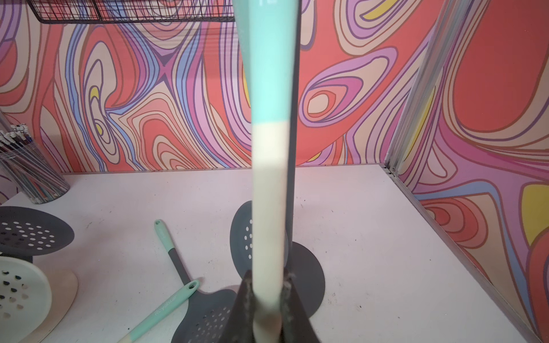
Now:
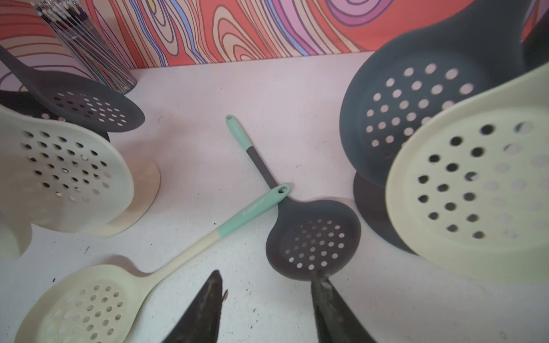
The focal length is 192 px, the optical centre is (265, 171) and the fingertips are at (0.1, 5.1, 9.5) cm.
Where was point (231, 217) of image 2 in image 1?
[144, 318]
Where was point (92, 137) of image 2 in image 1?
[19, 264]
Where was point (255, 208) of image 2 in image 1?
[167, 306]
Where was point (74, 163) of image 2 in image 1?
out of view
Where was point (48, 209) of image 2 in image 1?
out of view
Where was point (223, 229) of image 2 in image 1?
[135, 332]
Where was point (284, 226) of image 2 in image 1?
[191, 319]
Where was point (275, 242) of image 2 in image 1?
[181, 335]
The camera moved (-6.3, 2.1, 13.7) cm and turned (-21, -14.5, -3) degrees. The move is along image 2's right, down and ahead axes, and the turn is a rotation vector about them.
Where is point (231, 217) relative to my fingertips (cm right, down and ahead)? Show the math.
In image 1: (144, 318)
Lens distortion: small
Corrected for the turn = (144, 318) rotated by (21, 14.5, 3) degrees = (213, 215)
Shift in x = 213 - 231 = -18 px
Pixels from centre = 213 - 265 = -52 px
Depth = (focal length * move right - pixels from centre * move ahead) / shift = (192 * (-6.3) - (-52) * 13.7) / (-18) = (-1209.6 - (-712.4)) / (-18) = -497.2 / (-18) = 27.6 cm
Right of the camera ≈ -4.9 cm
Down from the camera ≈ 6.2 cm
Offset = (right, down, depth) - fingertips = (-4.9, 6.2, 27.6) - (0.1, 5.1, 9.5) = (-5.0, 1.1, 18.1) cm
Would closing now pinch that exact spot? no
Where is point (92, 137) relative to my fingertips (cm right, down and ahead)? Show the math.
In image 1: (19, 264)
Lens distortion: small
Corrected for the turn = (19, 264) rotated by (21, 14.5, 3) degrees = (127, 168)
Shift in x = 127 - 92 = 35 px
Pixels from centre = 127 - 265 = -138 px
Depth = (focal length * move right - pixels from centre * move ahead) / shift = (192 * (-6.3) - (-138) * 13.7) / 35 = (-1209.6 - (-1890.6)) / 35 = 681 / 35 = 19.5 cm
Right of the camera ≈ -17.6 cm
Down from the camera ≈ -3.2 cm
Offset = (right, down, depth) - fingertips = (-17.6, -3.2, 19.5) - (0.1, 5.1, 9.5) = (-17.7, -8.3, 10.0) cm
Would closing now pinch that exact spot? no
